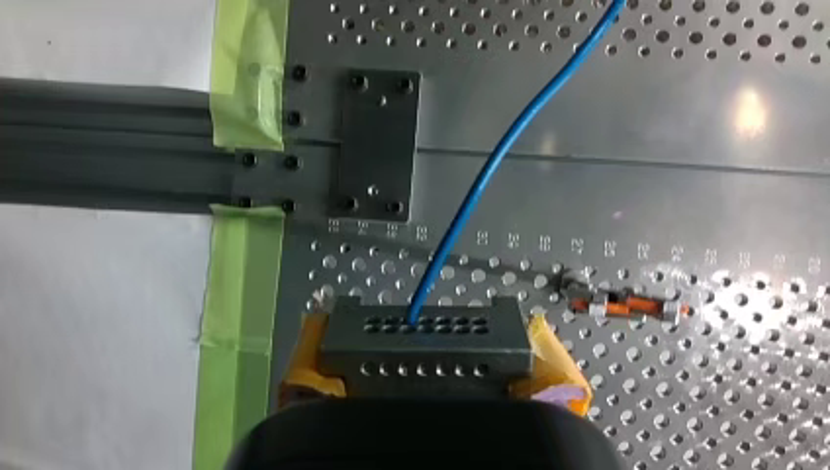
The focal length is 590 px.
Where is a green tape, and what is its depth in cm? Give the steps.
Pixel: (245, 245)
Opposite edges: (202, 335), (271, 342)
Apparent size = √((271 - 202)² + (342 - 335)²) = 69 px
Real size ≈ 4.8 cm
Depth = focal length × real size / apparent size = 590 × 4.8 / 69 = 41.0 cm
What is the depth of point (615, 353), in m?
0.372
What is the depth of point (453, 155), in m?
0.385
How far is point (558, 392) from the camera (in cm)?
11.4
